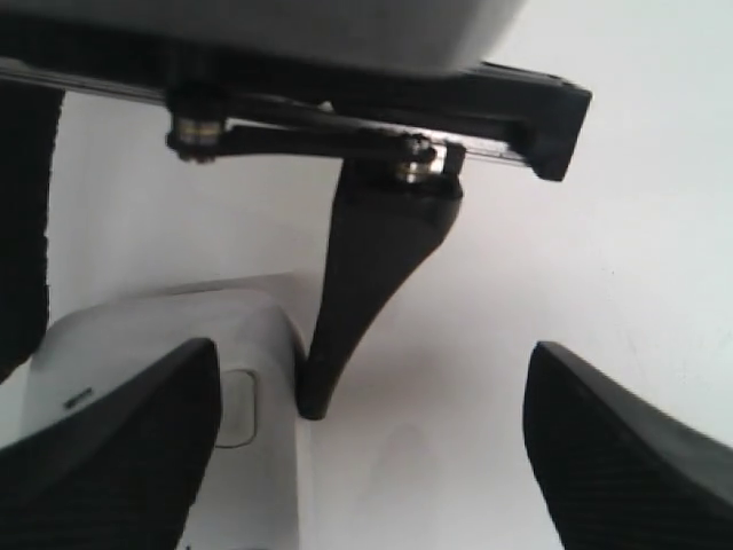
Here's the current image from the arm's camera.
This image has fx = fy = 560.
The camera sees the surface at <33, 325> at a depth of 145 mm.
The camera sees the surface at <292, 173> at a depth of 191 mm.
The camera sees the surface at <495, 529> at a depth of 152 mm.
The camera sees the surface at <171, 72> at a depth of 88 mm.
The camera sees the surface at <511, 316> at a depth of 172 mm.
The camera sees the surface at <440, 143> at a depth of 102 mm.
